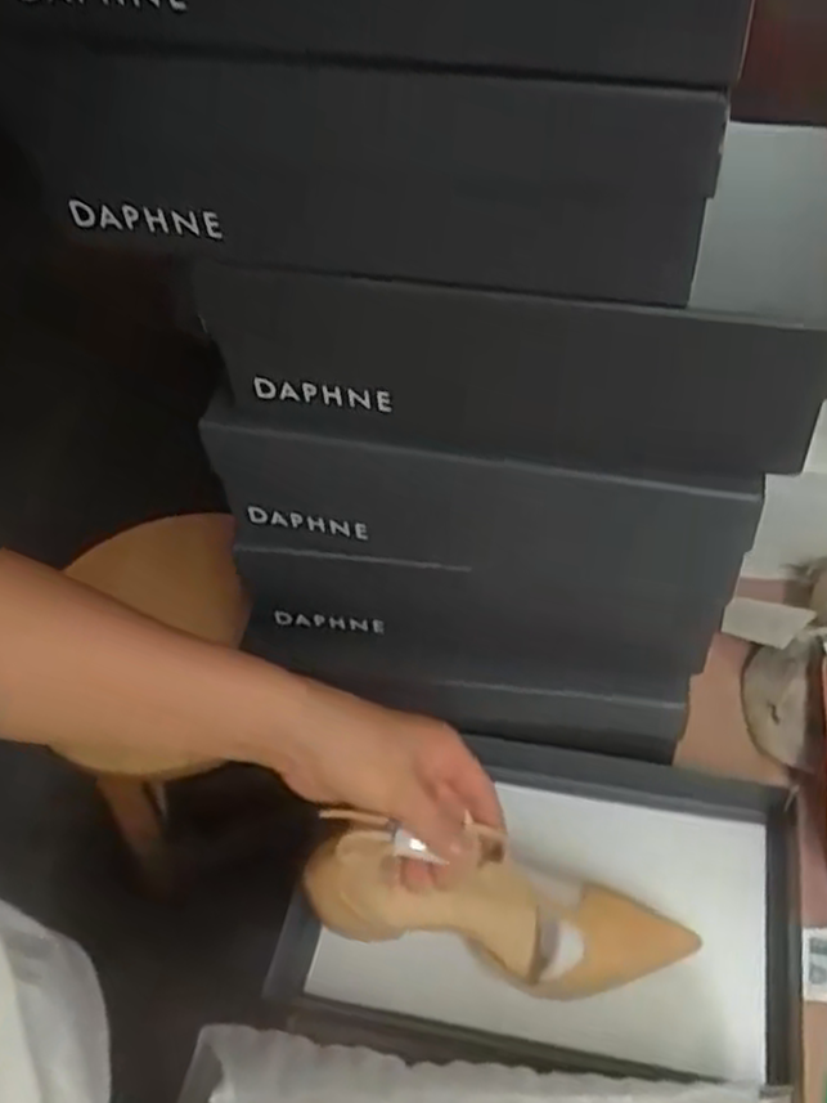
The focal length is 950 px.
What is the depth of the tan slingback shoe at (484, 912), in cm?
55.4
